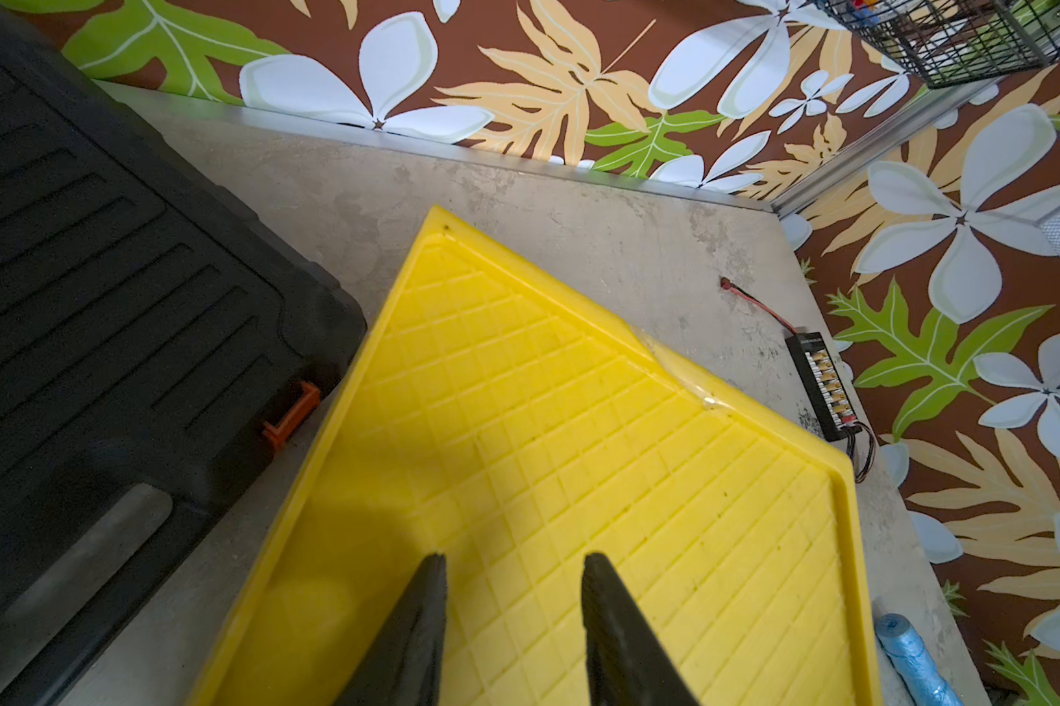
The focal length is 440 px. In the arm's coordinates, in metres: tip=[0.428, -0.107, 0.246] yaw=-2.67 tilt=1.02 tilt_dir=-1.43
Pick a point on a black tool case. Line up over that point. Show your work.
Black tool case: pixel (119, 325)
Where the gripper would land: (378, 575)
Error right in the image: about -0.132 m
Error up in the image: about 0.098 m
Image right, in the arm's axes = (cos(yaw), sin(yaw)) = (cos(-2.67), sin(-2.67)) = (-0.891, -0.454)
Image up, in the arm's axes = (-sin(yaw), cos(yaw)) = (0.454, -0.891)
Move = error right * image right + error up * image up = -0.132 * (-0.891, -0.454) + 0.098 * (0.454, -0.891) = (0.162, -0.027) m
Goal = tip + move = (0.428, -0.107) + (0.162, -0.027) = (0.590, -0.134) m
Distance to move = sqrt(0.162^2 + (-0.027)^2) = 0.164 m
Lined up before the move (within 0.02 m)? 0.164 >= 0.02, so no
